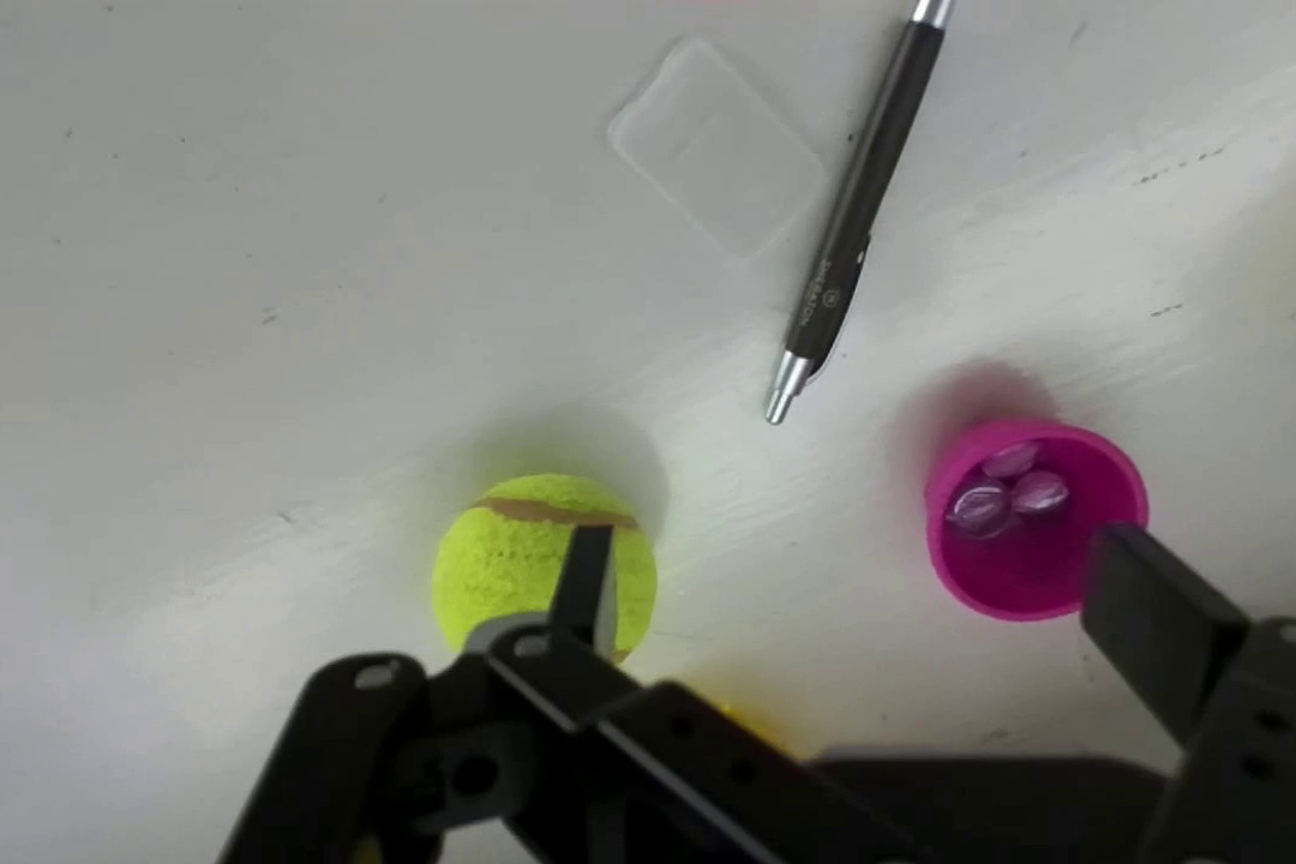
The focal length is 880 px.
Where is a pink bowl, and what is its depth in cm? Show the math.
Pixel: (1012, 574)
Edge pixels: (957, 596), (1090, 432)
Size in pixels = √((1090 - 957)² + (596 - 432)²) = 211 px
Physical size ≈ 5.8 cm
Distance = focal length · physical size / size in pixels = 880 · 5.8 / 211 = 24.2 cm
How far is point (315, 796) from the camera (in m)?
0.087
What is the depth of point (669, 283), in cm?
25.4
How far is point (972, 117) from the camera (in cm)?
23.5
